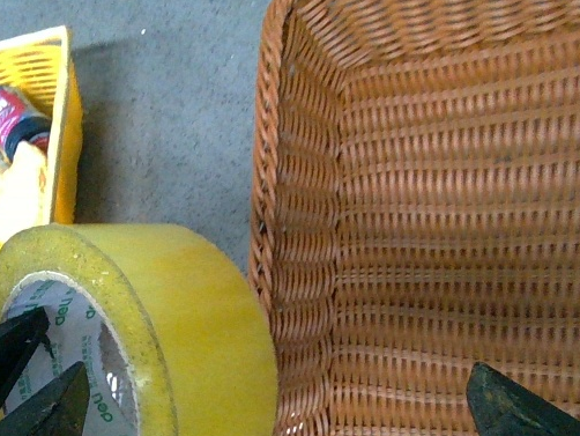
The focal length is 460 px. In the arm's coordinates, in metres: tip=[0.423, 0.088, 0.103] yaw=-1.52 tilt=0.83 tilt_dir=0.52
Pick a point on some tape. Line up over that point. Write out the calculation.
Tape: pixel (146, 303)
Going straight down, the gripper lands at: (383, 366)
Error right in the picture ~ -0.038 m
Error up in the picture ~ 0.018 m
Picture right, in the arm's axes = (cos(yaw), sin(yaw)) = (cos(-1.52), sin(-1.52)) = (0.051, -0.999)
Picture up, in the arm's axes = (-sin(yaw), cos(yaw)) = (0.999, 0.051)
Move = error right * picture right + error up * picture up = -0.038 * (0.051, -0.999) + 0.018 * (0.999, 0.051) = (0.016, 0.039) m
Goal = tip + move = (0.423, 0.088) + (0.016, 0.039) = (0.439, 0.127) m
Distance to move = sqrt(0.016**2 + 0.039**2) = 0.042 m
Lined up before moving (within 0.02 m)? 0.042 >= 0.02, so no
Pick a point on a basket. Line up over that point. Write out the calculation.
Basket: pixel (426, 220)
Going straight down, the gripper lands at: (383, 366)
Error right in the picture ~ 0.027 m
Error up in the picture ~ 0.084 m
Picture right, in the arm's axes = (cos(yaw), sin(yaw)) = (cos(-1.52), sin(-1.52)) = (0.051, -0.999)
Picture up, in the arm's axes = (-sin(yaw), cos(yaw)) = (0.999, 0.051)
Move = error right * picture right + error up * picture up = 0.027 * (0.051, -0.999) + 0.084 * (0.999, 0.051) = (0.085, -0.023) m
Goal = tip + move = (0.423, 0.088) + (0.085, -0.023) = (0.508, 0.065) m
Distance to move = sqrt(0.085**2 + (-0.023)**2) = 0.088 m
Lined up before moving (within 0.02 m)? 0.088 >= 0.02, so no
